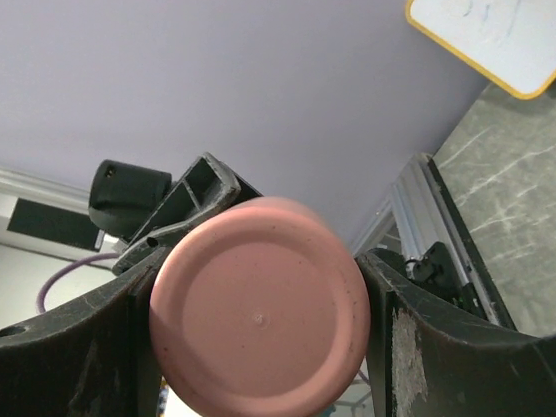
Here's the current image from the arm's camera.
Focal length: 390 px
Q1. What is the distance between the camera and the spot at (64, 308)? No need to be exact.
A1. 3 inches or so.

Q2. At what distance from the camera does the spot at (428, 305) appear? No need to be exact.
A2. I'd say 4 inches.

Q3. For this image, determine the depth of the spot at (39, 109). No need to be exact.
A3. Maybe 25 inches.

Q4. Which is further off, the spot at (532, 169) or the spot at (35, 342)?
A4. That would be the spot at (532, 169).

Q5. Which one is farther, camera-wise: the spot at (531, 32) or the spot at (315, 125)?
A5. Probably the spot at (315, 125).

